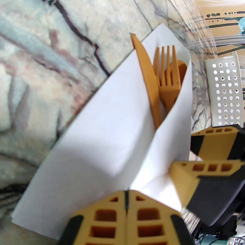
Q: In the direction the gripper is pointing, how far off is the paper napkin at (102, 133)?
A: 1.3 centimetres in the pointing direction.
